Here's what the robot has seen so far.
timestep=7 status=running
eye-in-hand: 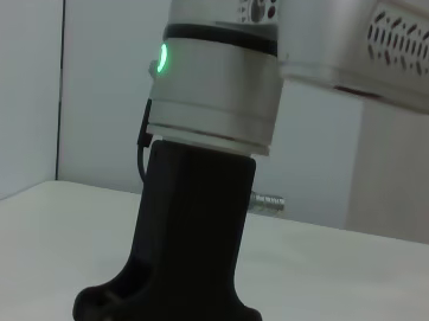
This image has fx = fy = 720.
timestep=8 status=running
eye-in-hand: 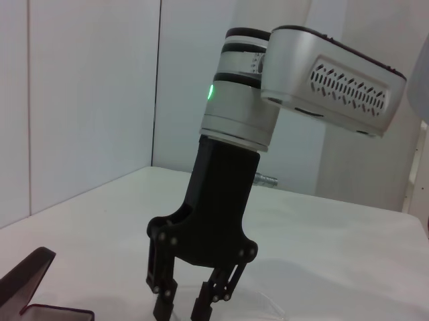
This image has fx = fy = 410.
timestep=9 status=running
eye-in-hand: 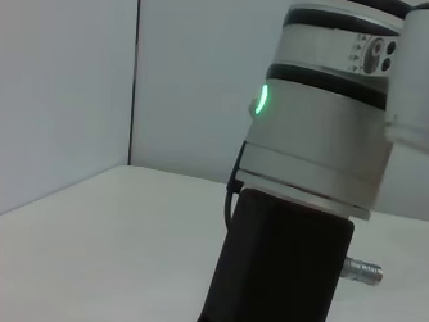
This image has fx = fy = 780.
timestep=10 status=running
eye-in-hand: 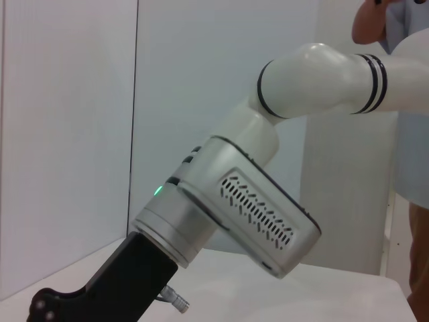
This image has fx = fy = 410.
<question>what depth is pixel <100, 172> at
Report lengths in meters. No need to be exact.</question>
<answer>about 0.81 m</answer>
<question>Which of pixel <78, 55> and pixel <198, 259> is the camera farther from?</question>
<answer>pixel <198, 259></answer>
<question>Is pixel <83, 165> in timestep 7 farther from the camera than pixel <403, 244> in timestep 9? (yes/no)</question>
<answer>yes</answer>
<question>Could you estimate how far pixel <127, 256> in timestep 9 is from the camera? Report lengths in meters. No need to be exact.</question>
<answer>about 0.68 m</answer>
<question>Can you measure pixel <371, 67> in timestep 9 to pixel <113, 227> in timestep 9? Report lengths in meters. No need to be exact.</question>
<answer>about 0.49 m</answer>
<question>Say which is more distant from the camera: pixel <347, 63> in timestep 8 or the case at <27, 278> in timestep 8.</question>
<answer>the case at <27, 278> in timestep 8</answer>
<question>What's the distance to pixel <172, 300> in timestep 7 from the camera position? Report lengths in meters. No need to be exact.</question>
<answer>about 0.29 m</answer>
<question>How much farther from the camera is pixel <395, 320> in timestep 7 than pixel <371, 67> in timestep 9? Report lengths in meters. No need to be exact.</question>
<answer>0.33 m</answer>
